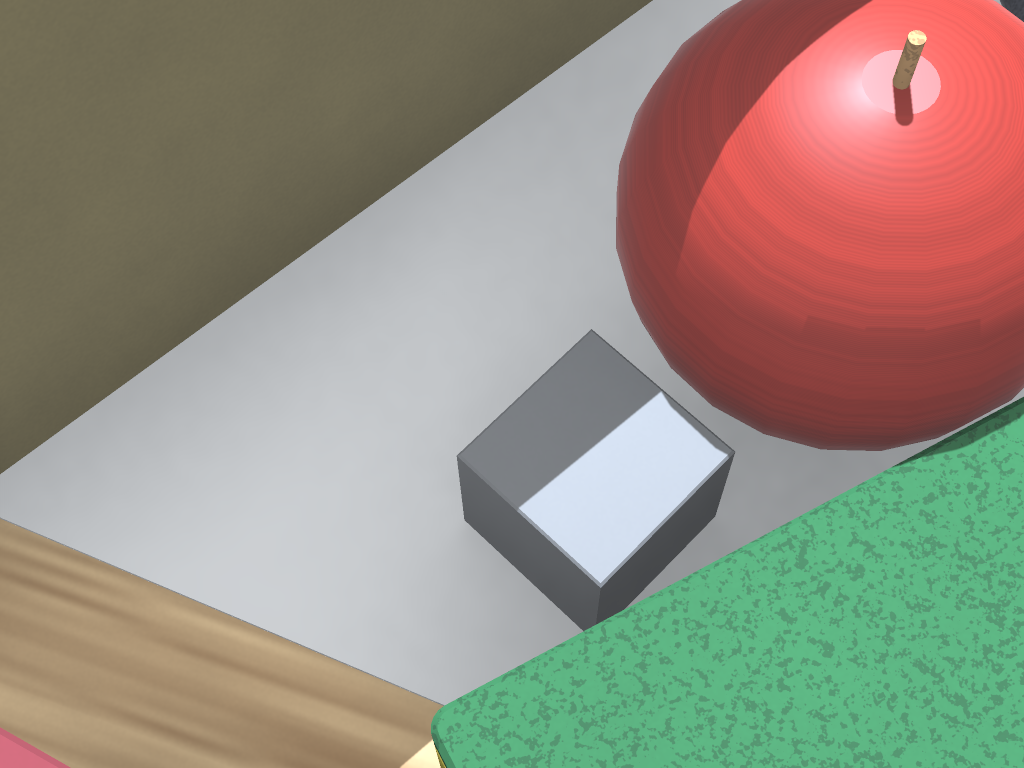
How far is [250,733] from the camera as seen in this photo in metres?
0.257

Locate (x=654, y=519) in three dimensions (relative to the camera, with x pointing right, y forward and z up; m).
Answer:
(0.022, 0.238, -0.021)

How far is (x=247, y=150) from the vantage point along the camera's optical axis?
0.838 feet

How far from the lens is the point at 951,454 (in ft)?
0.771

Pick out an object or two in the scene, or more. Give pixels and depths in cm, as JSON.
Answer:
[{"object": "block", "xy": [592, 481], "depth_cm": 24.1}]

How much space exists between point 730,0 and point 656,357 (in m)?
0.082

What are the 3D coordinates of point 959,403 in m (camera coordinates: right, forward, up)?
(0.067, 0.233, -0.003)

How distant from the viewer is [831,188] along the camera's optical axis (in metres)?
0.218

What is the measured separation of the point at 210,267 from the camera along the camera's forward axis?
0.274 m

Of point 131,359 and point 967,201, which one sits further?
point 131,359

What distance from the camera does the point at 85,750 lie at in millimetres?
256

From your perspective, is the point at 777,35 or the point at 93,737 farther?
the point at 93,737

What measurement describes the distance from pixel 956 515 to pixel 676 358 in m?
0.049

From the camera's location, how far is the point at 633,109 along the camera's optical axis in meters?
0.305

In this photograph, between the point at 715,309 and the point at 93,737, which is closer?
the point at 715,309

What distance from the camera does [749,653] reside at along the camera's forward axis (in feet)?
0.730

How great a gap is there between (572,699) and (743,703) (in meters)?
0.024

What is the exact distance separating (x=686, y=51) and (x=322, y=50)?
0.189 feet
